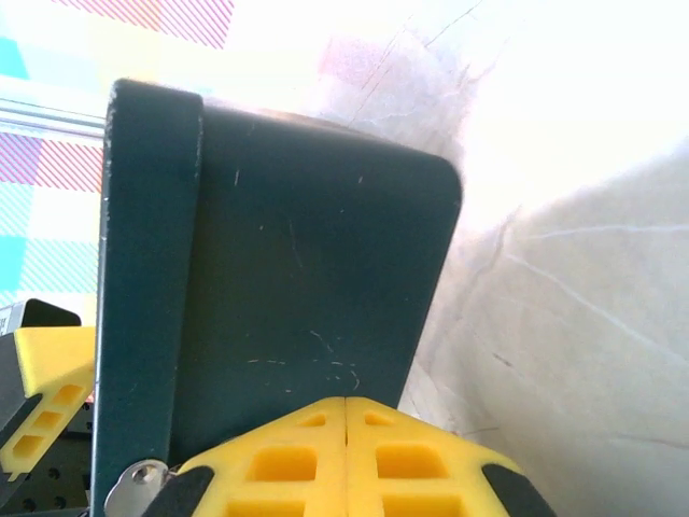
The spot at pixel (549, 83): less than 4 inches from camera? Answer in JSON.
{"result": true}
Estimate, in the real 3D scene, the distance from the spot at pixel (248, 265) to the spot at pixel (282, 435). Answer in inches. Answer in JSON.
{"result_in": 1.3}
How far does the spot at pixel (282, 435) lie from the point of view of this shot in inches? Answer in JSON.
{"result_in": 2.9}
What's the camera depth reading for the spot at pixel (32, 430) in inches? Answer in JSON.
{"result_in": 6.8}
